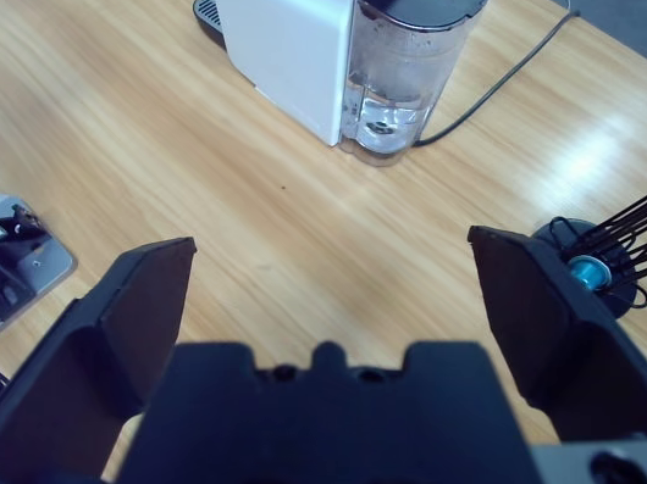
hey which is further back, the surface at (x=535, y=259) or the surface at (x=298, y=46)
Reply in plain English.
The surface at (x=298, y=46) is further away.
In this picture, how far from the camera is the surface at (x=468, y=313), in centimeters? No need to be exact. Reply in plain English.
Somewhere near 34 cm.
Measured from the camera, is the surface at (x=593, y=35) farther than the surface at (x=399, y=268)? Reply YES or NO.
YES
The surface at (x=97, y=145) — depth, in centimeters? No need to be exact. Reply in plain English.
I'd estimate 40 cm.
